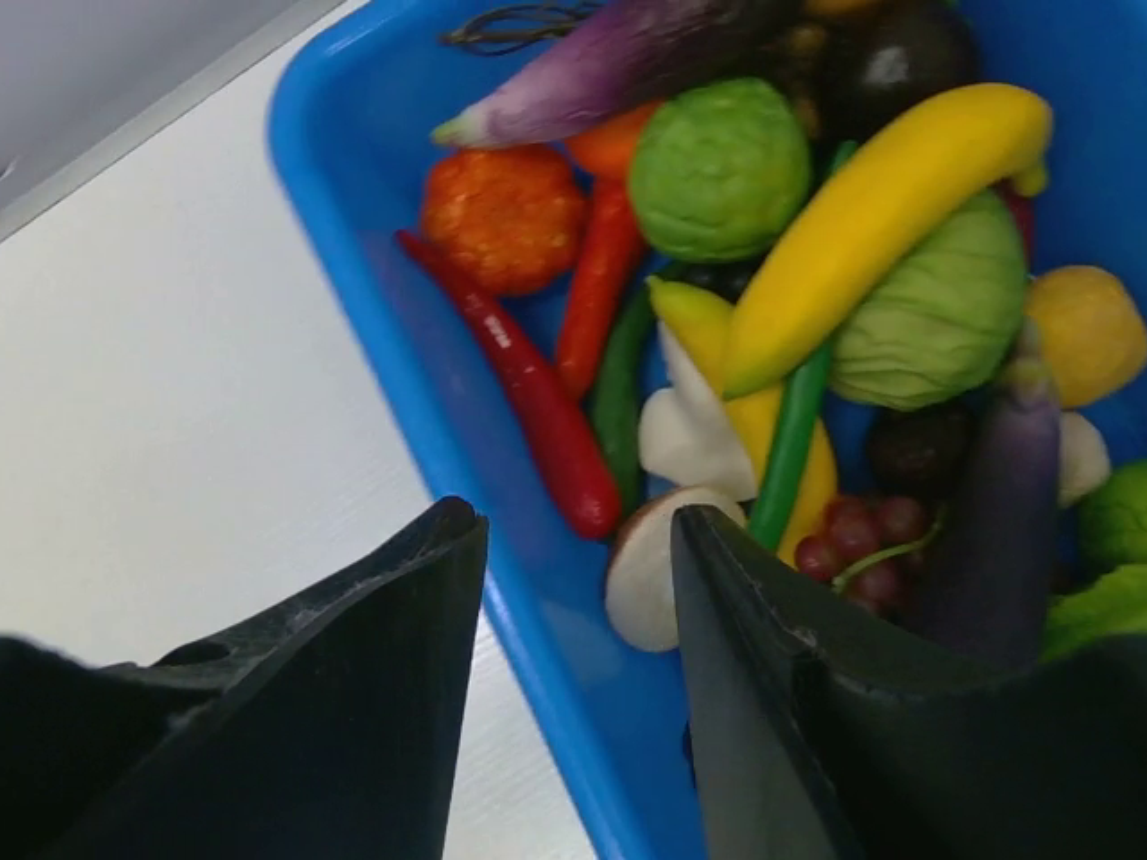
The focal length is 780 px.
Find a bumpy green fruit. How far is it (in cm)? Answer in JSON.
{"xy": [723, 153], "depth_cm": 28.1}
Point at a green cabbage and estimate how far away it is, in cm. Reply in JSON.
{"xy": [927, 332], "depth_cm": 28.3}
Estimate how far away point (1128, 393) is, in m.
0.342
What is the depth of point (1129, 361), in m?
0.313
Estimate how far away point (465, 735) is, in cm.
38.4
